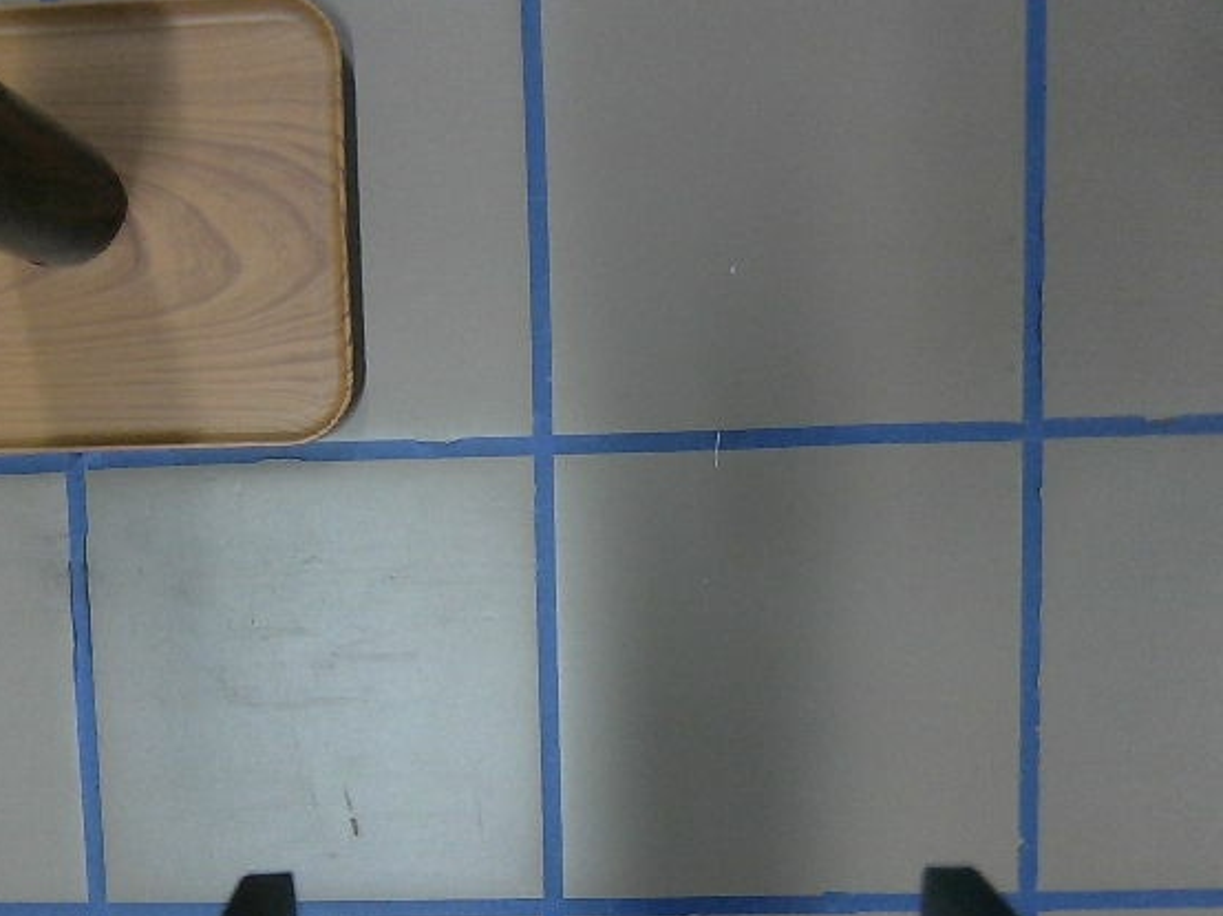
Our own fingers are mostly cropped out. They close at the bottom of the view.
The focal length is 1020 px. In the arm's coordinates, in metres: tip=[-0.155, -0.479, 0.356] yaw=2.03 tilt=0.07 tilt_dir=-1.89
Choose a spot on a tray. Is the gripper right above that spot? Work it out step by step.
Tray: at (188, 323)
Spot straight below the gripper: (583, 599)
Error right in the picture ≈ -0.200 m
Error up in the picture ≈ 0.142 m
Picture right, in the arm's axes = (cos(yaw), sin(yaw)) = (cos(2.03), sin(2.03)) = (-0.443, 0.896)
Picture up, in the arm's axes = (-sin(yaw), cos(yaw)) = (-0.896, -0.443)
Move = error right × picture right + error up × picture up = -0.200 × (-0.443, 0.896) + 0.142 × (-0.896, -0.443) = (-0.039, -0.242) m
Goal = tip + move = (-0.155, -0.479) + (-0.039, -0.242) = (-0.194, -0.721) m
Distance to move = √((-0.039)² + (-0.242)²) = 0.245 m
Lined up (within 0.02 m)? 0.245 ≥ 0.02, so no
